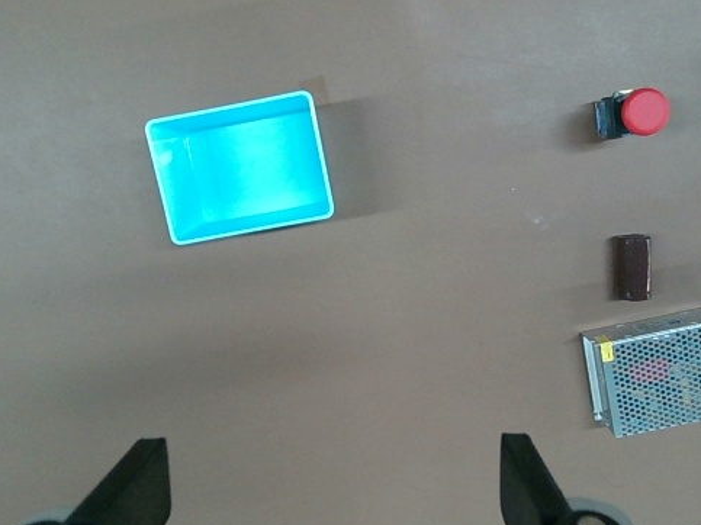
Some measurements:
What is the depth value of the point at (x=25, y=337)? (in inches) ~23.3 inches
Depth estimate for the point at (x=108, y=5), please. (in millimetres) ~525 millimetres
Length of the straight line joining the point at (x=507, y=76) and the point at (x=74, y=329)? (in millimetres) ~500 millimetres
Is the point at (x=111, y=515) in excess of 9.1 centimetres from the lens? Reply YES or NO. YES
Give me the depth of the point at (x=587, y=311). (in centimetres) ~55.6 centimetres
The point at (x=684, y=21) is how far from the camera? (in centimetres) ~49.8 centimetres
